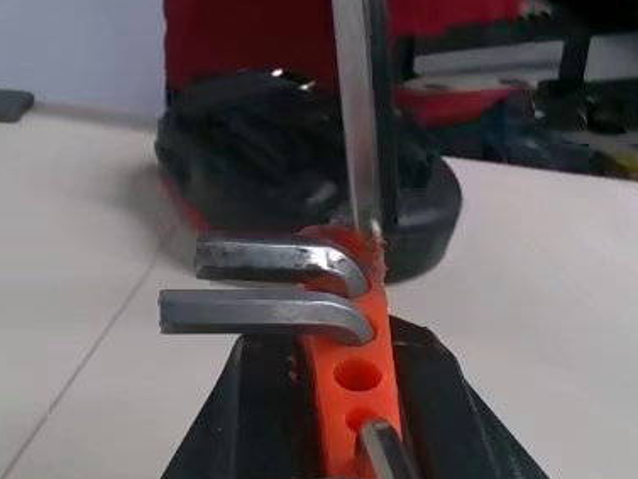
> If I'm looking through this camera, how far away is the orange holder at (351, 432)? Use centimetres.
about 6.5 cm
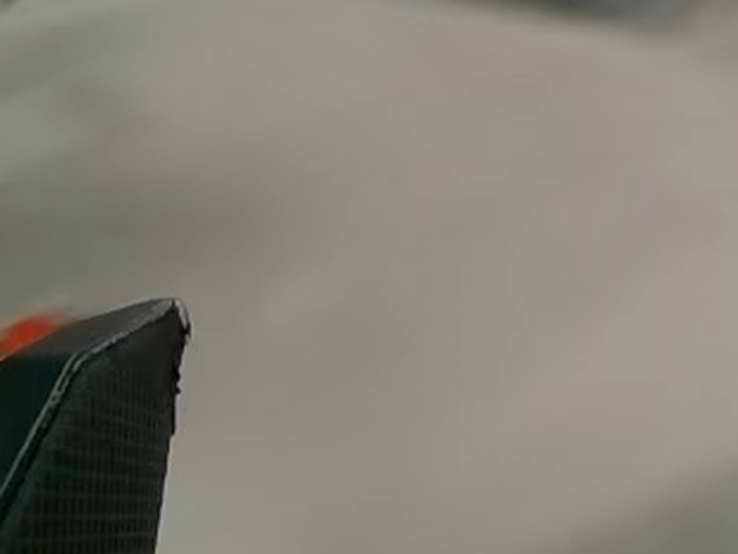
> If I'm looking through this camera, how far away is the surface at (41, 516)? Use centimetres.
about 6.6 cm
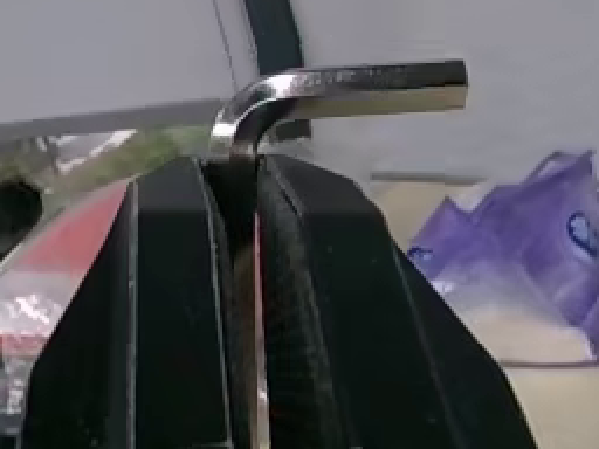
> If I'm looking through this camera, how far away is the loose hex key at (335, 94)? Use centimetres.
about 9.8 cm
